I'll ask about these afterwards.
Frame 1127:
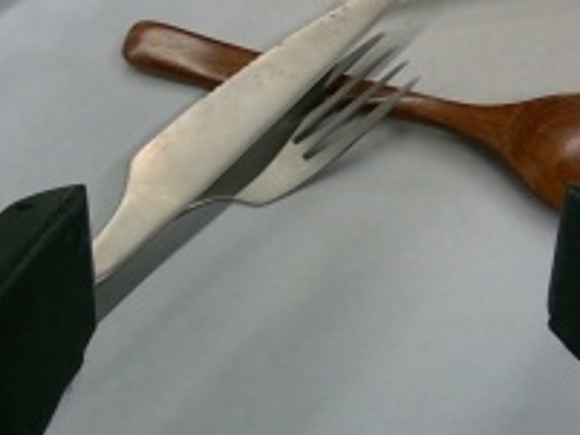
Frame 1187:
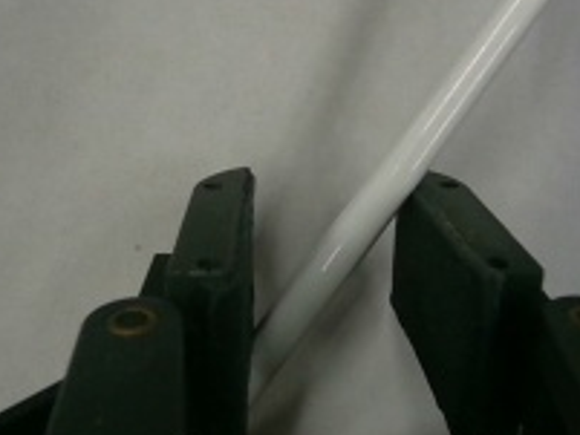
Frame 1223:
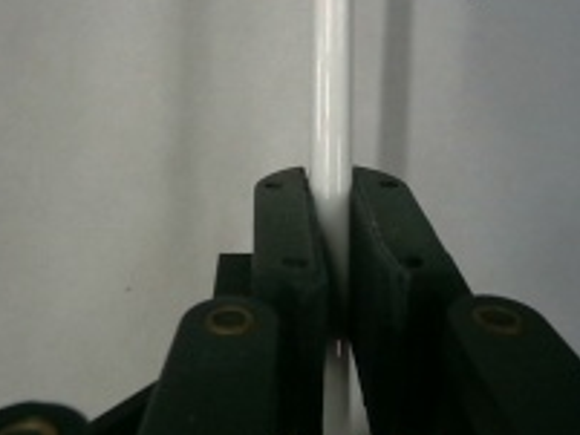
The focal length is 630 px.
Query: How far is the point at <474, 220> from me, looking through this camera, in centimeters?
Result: 14.9 cm.
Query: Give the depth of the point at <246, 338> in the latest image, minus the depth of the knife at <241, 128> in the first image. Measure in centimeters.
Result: -10.3 cm.
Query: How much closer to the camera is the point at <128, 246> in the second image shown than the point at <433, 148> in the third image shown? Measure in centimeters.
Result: 3.5 cm.
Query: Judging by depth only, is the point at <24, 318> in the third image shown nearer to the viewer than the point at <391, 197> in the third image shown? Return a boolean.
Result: False
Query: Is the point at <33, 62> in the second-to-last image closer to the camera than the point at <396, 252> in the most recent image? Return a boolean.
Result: False
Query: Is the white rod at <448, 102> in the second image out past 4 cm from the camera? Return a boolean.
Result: True
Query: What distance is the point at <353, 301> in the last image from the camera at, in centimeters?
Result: 9.6 cm.
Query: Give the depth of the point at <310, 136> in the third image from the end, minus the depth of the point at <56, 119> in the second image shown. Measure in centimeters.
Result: 6.8 cm.
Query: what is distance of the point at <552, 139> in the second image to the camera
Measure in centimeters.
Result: 12.4 cm.
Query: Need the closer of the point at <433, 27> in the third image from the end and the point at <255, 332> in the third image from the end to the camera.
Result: The point at <255, 332> in the third image from the end.
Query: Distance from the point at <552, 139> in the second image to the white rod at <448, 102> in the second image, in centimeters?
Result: 5.2 cm.
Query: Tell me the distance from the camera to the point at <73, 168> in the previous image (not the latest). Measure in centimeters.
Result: 11.6 cm.
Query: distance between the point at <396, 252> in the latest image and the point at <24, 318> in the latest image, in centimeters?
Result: 10.3 cm.
